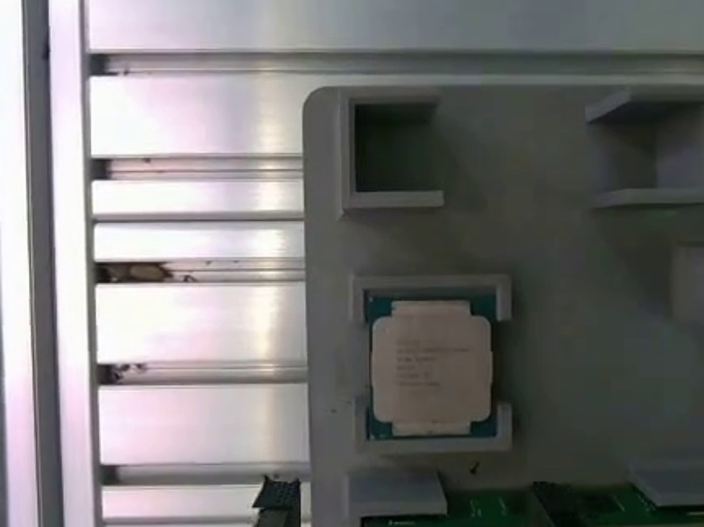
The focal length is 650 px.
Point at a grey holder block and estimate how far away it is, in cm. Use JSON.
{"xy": [657, 140], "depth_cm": 24.1}
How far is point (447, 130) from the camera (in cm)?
24.1
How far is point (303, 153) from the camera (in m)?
0.241
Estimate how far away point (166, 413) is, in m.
0.249
